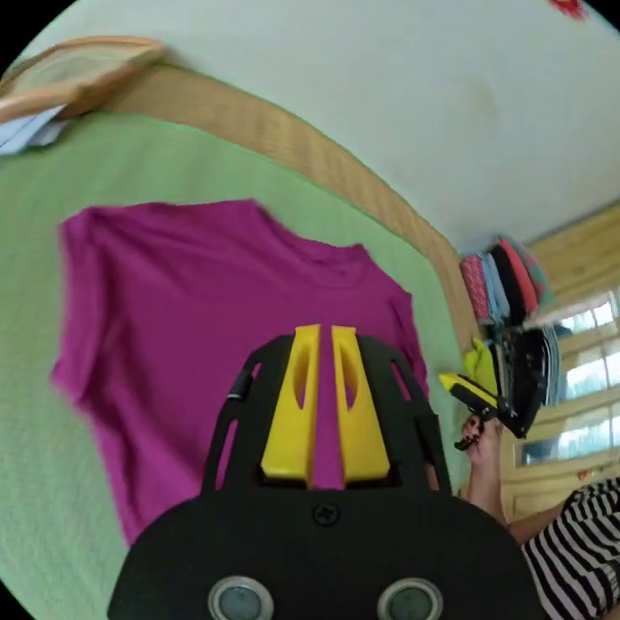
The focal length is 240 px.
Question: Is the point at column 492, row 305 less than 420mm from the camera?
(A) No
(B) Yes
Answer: (A) No

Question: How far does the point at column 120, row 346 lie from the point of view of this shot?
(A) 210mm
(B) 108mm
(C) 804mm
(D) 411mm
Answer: (A) 210mm

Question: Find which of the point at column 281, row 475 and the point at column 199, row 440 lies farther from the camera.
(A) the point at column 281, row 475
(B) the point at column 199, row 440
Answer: (B) the point at column 199, row 440

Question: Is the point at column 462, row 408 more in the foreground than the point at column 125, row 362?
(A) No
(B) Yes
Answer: (A) No

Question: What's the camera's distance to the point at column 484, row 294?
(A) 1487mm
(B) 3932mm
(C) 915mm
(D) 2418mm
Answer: (C) 915mm

